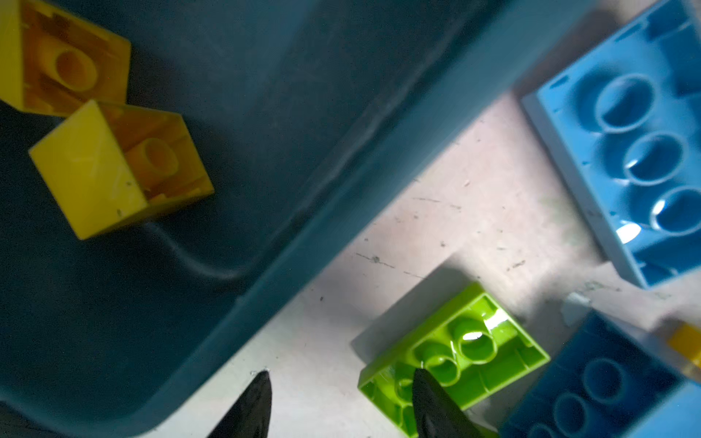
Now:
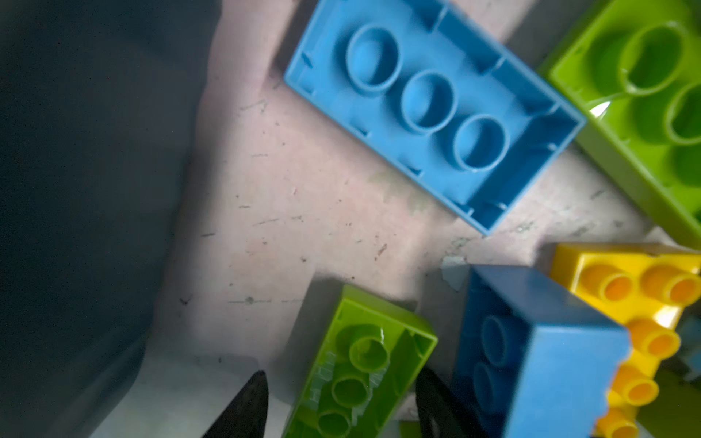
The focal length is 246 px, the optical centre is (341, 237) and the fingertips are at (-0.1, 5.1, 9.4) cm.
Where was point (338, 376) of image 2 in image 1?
[437, 354]
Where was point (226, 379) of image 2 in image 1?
[318, 316]
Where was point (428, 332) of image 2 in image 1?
[542, 349]
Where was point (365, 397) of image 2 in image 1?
[451, 381]
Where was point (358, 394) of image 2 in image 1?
[448, 375]
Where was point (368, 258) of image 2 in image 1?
[501, 266]
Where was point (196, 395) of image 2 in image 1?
[286, 319]
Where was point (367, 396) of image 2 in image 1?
[453, 381]
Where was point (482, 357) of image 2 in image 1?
[579, 390]
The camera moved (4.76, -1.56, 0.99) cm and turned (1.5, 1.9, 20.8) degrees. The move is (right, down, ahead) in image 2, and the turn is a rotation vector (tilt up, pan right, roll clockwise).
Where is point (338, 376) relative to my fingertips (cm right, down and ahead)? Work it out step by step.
Same point in image 1: (437, 354)
Lens distortion: small
Without the rotation = (437, 354) rotated by (-1.5, -1.9, -20.8) degrees = (465, 320)
Disparity in x = 465 - 338 = 127 px
Pixels from centre = 465 - 341 = 124 px
Depth = (focal length * move right - pixels from centre * move ahead) / disparity = (246 * 4.76 - 124 * 0.99) / 127 = (1170.96 - 122.76) / 127 = 1048.2 / 127 = 8.3 cm
Right of the camera ≈ -0.1 cm
Down from the camera ≈ 4.4 cm
From the fingertips = (right, down, depth) - fingertips = (-0.1, 4.4, 8.3) - (-0.1, 5.1, 9.4) = (0.0, -0.7, -1.1) cm
Would the fingertips close on that exact spot? maybe
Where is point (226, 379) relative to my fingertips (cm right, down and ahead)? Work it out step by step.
Same point in image 1: (318, 316)
Lens distortion: small
Without the rotation = (318, 316) rotated by (-1.5, -1.9, -20.8) degrees = (341, 328)
Disparity in x = 341 - 226 = 115 px
Pixels from centre = 341 - 341 = 0 px
Depth = (focal length * move right - pixels from centre * move ahead) / disparity = (246 * 4.76 - 0 * 0.99) / 115 = (1170.96 - 0) / 115 = 1170.96 / 115 = 10.2 cm
Right of the camera ≈ -4.8 cm
Down from the camera ≈ 5.5 cm
From the fingertips = (right, down, depth) - fingertips = (-4.8, 5.5, 10.2) - (-0.1, 5.1, 9.4) = (-4.7, 0.4, 0.8) cm
Would the fingertips close on that exact spot? maybe
